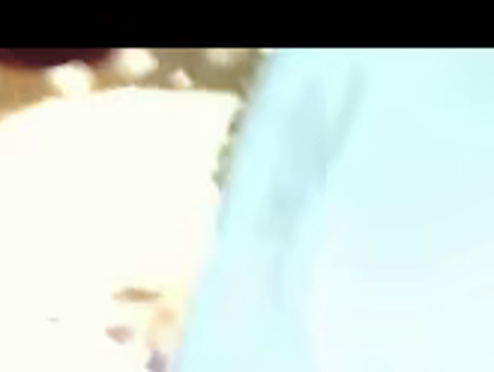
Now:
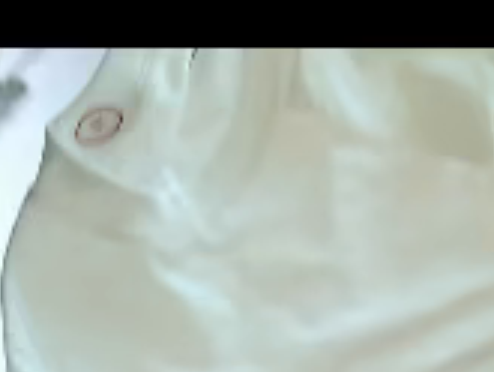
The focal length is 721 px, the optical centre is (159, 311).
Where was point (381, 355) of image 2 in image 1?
out of view
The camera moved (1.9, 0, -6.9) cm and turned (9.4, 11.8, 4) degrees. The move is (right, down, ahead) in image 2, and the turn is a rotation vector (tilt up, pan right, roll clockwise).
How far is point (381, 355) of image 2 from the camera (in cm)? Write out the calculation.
In image 1: out of view, so can't triangulate
Depth by eye ≈ 42.6 cm
